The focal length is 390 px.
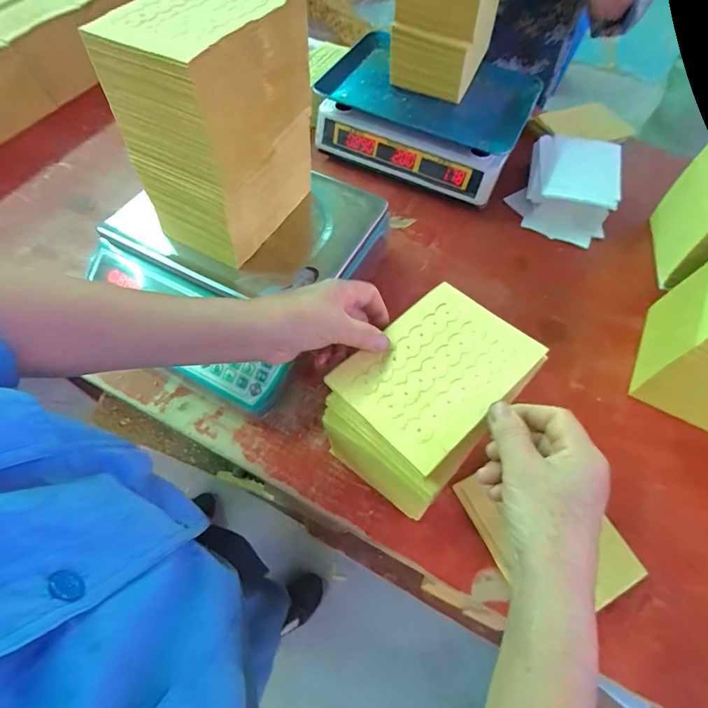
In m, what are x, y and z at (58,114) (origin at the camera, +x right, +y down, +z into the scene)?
(-0.564, -0.457, 0.754)

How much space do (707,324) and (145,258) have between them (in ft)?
2.063

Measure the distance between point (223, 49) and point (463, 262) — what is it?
42.1 cm

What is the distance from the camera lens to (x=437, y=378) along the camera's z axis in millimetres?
341

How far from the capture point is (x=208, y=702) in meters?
0.209

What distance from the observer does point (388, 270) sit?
0.580 metres

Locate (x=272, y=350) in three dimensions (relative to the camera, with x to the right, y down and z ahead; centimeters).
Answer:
(-6.7, -0.3, 32.4)

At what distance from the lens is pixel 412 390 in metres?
0.337

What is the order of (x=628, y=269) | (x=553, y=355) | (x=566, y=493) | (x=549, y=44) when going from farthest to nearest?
1. (x=549, y=44)
2. (x=628, y=269)
3. (x=553, y=355)
4. (x=566, y=493)

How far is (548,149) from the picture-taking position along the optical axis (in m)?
0.662

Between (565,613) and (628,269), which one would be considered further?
(628,269)

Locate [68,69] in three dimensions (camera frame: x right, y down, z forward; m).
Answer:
(-0.513, -0.511, 0.709)

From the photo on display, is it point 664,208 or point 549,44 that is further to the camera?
point 549,44

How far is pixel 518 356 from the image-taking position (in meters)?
0.343

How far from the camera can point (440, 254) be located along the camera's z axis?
622 mm

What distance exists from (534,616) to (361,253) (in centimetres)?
40.1

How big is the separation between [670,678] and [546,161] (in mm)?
675

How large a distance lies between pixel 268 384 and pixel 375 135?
0.456 metres

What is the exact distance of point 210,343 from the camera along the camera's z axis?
0.308 metres

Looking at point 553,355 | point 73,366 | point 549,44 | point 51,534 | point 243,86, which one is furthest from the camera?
point 549,44

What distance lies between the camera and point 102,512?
226 mm

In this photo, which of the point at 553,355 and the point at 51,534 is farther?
the point at 553,355

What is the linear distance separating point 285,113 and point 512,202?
0.438 m
